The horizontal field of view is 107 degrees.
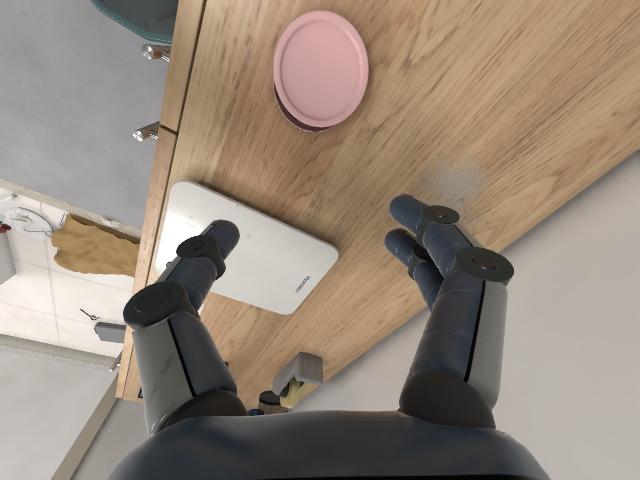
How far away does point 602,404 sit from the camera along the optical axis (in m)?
0.216

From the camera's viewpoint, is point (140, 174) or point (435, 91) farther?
point (140, 174)

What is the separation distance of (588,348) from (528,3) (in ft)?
1.044

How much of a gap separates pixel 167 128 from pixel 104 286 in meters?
1.805

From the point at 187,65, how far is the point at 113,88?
1006 mm

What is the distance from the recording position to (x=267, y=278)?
0.352m

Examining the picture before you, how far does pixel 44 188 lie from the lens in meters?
1.109

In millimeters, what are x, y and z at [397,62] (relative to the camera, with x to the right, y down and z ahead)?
(69, -159, 213)

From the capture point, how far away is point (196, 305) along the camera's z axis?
84 millimetres

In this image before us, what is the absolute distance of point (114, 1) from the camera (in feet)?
1.859

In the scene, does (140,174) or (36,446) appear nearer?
(140,174)

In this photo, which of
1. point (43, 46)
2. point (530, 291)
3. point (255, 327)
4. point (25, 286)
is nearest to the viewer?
point (530, 291)

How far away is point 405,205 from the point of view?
0.102 m

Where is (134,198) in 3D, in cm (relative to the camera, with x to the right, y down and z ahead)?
(-89.5, -20.0, 114.6)

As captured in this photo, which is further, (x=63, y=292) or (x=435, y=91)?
(x=63, y=292)

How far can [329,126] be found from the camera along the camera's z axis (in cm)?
23.0

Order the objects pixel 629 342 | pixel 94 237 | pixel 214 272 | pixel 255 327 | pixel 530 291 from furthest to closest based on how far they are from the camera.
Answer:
pixel 94 237 → pixel 255 327 → pixel 530 291 → pixel 629 342 → pixel 214 272

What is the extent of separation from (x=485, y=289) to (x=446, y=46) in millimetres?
242

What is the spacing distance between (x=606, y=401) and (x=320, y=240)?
31.3 cm

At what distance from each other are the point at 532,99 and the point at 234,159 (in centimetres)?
30.7

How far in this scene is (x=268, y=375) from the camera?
1.918ft

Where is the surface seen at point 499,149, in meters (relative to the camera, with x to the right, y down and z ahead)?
(0.197, -0.099, 0.260)

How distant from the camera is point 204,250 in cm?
9.5
